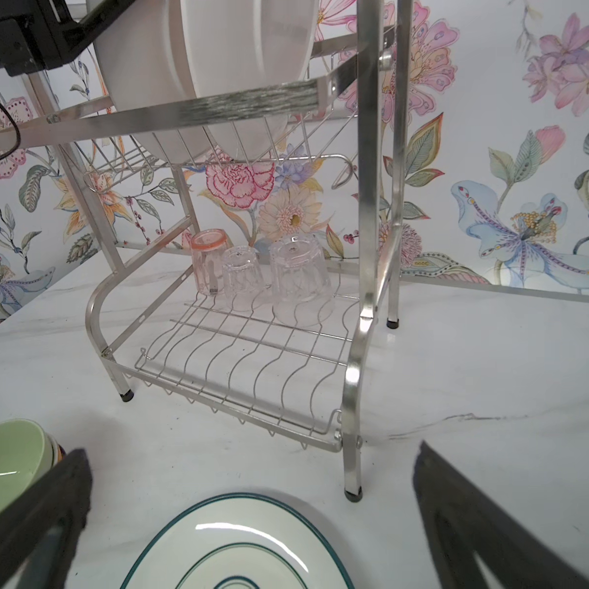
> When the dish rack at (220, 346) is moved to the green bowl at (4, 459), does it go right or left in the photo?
left
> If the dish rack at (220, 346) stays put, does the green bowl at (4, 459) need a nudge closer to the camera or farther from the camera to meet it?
farther
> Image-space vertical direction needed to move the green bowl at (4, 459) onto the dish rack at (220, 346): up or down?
up
